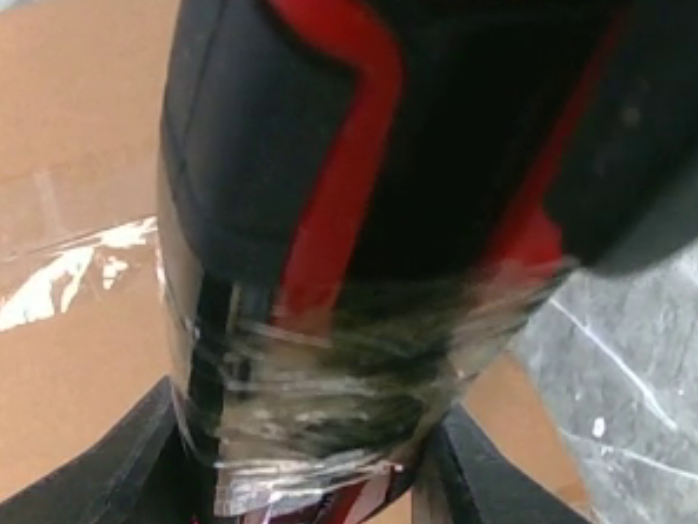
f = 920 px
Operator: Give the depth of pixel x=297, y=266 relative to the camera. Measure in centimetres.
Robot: Roughly 6.2 centimetres
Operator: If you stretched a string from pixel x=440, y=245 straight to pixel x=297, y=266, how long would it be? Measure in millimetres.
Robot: Roughly 10 millimetres
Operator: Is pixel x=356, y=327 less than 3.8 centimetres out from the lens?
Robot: No
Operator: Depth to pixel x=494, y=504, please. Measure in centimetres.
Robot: Roughly 9.2 centimetres
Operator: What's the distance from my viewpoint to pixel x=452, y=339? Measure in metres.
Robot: Roughly 0.075 metres
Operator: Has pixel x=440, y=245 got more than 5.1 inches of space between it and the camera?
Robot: No
